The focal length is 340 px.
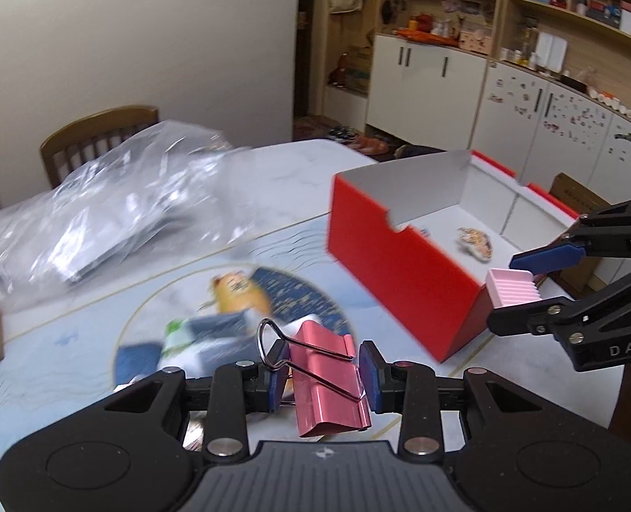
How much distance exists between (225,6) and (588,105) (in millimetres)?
1740

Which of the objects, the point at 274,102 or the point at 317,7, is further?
the point at 317,7

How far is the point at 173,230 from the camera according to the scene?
40.2cm

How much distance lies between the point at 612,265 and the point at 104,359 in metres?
2.129

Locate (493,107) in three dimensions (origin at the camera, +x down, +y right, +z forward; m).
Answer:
(-0.900, 1.055, 1.666)

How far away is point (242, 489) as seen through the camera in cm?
4.6

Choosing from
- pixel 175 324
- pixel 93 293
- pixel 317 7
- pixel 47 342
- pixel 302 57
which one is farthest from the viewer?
pixel 302 57

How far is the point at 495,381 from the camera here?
3.20 inches

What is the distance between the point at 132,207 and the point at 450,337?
1.221 ft

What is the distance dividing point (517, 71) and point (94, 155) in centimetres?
209.6

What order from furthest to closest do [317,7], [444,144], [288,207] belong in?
1. [317,7]
2. [444,144]
3. [288,207]

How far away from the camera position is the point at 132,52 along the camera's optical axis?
85.0 centimetres

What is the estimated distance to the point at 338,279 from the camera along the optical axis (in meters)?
0.387

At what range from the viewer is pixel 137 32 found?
81.4 centimetres

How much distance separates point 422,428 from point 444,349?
0.249m

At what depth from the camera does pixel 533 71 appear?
1.416m

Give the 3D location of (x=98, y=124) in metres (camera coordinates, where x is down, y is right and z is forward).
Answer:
(-0.448, -0.730, 0.893)

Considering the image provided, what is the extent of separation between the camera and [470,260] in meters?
0.425

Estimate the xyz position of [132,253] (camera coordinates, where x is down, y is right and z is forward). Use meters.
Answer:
(-0.005, -0.246, 0.403)

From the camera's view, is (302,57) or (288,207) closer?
(288,207)

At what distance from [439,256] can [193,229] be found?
29.8cm

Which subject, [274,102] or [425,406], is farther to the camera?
[274,102]

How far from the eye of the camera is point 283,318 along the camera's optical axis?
1.115 ft
